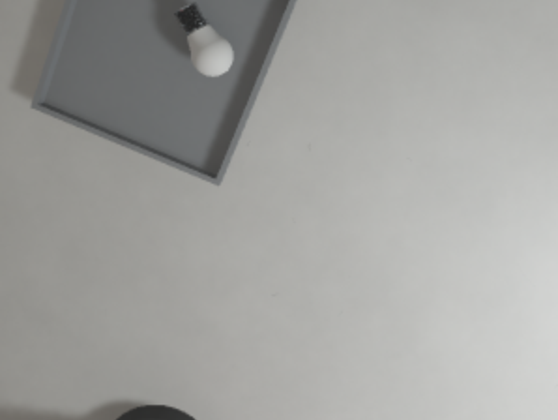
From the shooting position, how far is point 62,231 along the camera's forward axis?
0.473 meters

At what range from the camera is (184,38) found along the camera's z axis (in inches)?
16.38

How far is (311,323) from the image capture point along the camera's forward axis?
0.480m

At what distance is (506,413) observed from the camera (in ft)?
1.612

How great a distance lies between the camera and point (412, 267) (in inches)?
18.03
